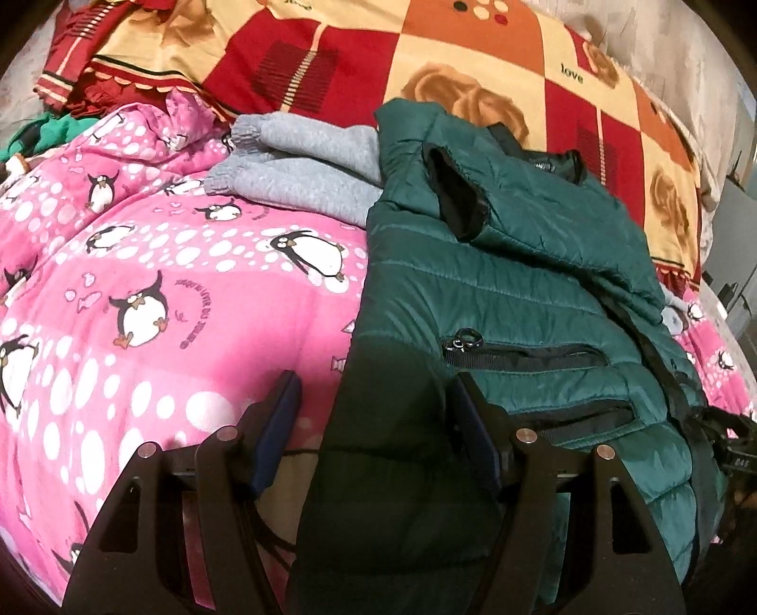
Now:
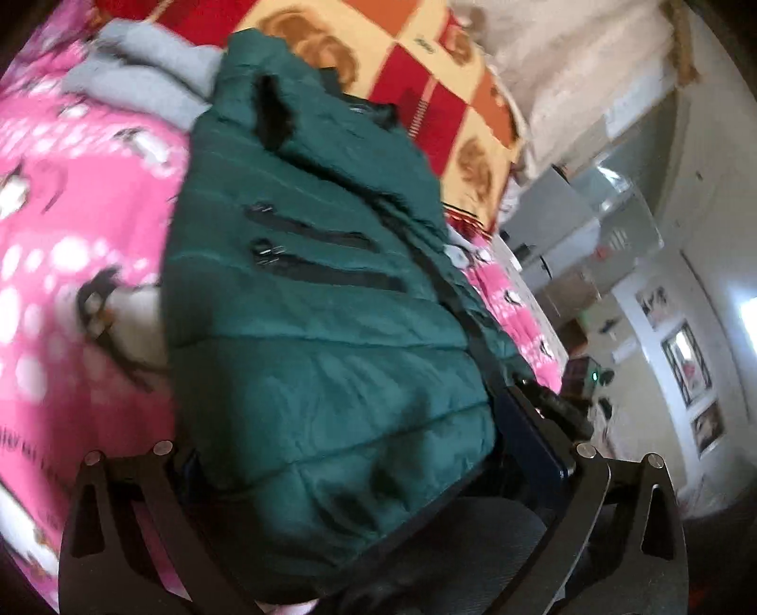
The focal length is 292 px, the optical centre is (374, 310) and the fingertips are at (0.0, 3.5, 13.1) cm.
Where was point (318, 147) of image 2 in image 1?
[518, 228]
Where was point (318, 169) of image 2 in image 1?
[524, 255]
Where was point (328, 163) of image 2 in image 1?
[534, 248]
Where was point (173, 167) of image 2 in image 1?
[348, 279]
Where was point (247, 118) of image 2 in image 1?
[427, 204]
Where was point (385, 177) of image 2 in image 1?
[596, 249]
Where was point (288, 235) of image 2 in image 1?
[501, 376]
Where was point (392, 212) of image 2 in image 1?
[609, 289]
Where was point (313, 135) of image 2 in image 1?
[509, 213]
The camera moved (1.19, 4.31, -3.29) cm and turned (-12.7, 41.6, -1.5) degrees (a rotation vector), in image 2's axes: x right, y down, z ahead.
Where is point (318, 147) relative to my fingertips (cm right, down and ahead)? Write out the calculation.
Match in image 1: (518, 228)
Lens distortion: too large to triangulate
Depth by eye ≈ 22.7 cm
Right of the camera ≈ -5.0 cm
Down from the camera ≈ -14.5 cm
Offset = (right, down, depth) − fingertips = (-5.0, -14.5, 22.7) − (0.0, 3.5, 13.1) = (-5.0, -18.0, 9.6) cm
If I closed now, would that point be between the fingertips? no
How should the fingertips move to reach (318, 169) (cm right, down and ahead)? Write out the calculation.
Match in image 1: (524, 255)
Lens distortion: too large to triangulate
Depth by eye ≈ 23.9 cm
Right of the camera ≈ -5.1 cm
Down from the camera ≈ -12.8 cm
Offset = (right, down, depth) − fingertips = (-5.1, -12.8, 23.9) − (0.0, 3.5, 13.1) = (-5.1, -16.3, 10.8) cm
If I closed now, would that point be between the fingertips? no
